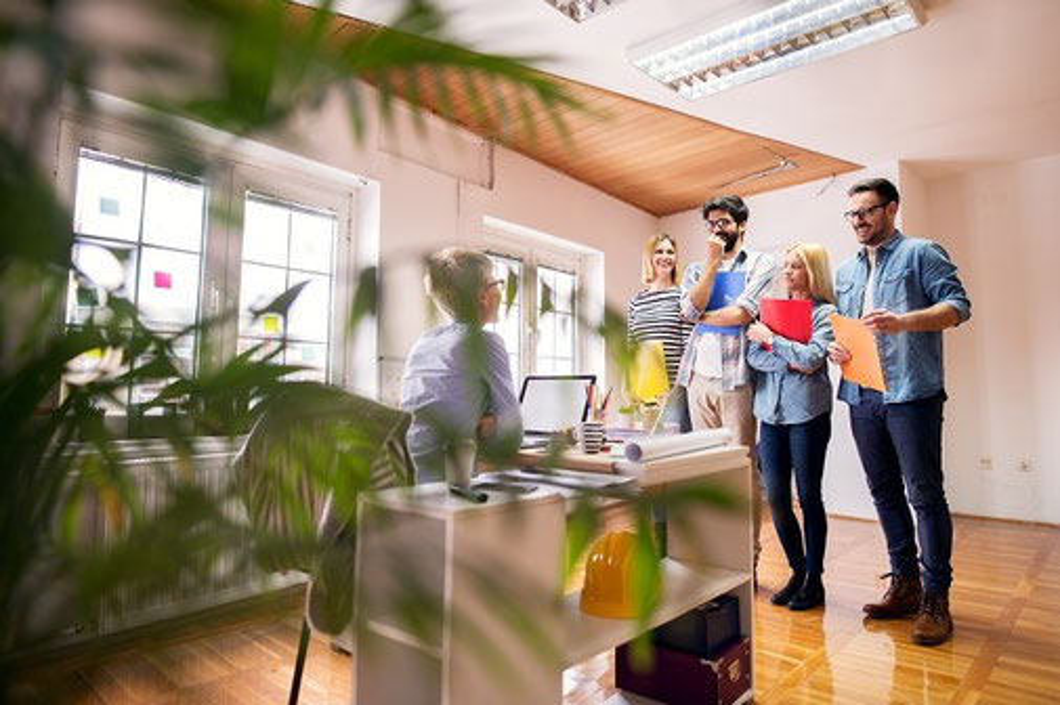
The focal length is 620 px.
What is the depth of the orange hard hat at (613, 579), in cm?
136.9
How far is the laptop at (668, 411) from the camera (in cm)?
181.7
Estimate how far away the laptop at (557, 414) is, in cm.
162.6
